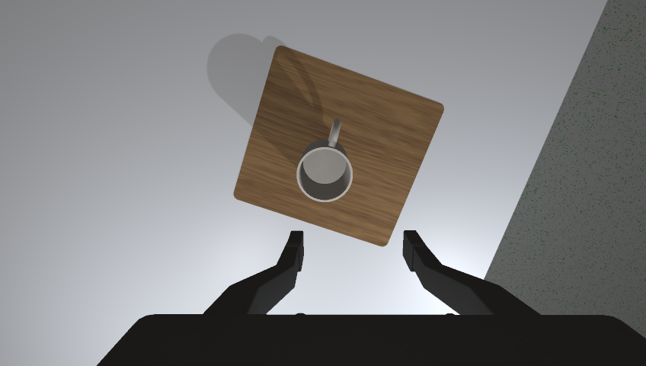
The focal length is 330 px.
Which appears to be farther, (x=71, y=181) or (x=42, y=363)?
(x=42, y=363)

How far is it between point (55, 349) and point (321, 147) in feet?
2.10

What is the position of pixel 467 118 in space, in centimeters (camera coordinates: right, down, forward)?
(22.3, -9.9, 51.7)

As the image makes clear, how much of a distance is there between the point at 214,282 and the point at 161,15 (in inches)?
16.99

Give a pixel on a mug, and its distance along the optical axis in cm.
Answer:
(325,168), 53.3 cm

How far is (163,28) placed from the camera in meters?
0.49

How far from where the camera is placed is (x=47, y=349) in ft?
2.05

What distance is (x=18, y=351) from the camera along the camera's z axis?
2.050 ft

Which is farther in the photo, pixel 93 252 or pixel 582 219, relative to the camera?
pixel 582 219

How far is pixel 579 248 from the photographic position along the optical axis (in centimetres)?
157.4

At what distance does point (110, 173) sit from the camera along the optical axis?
0.54m

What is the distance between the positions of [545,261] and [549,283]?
0.12 metres

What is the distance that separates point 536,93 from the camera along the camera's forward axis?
50.7 centimetres

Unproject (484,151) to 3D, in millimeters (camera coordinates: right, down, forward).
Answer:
(256, -50, 529)

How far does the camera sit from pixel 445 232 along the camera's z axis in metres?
0.56

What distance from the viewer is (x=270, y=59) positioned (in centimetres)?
49.8

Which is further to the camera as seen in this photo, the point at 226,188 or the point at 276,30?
the point at 226,188

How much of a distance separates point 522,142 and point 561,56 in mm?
133
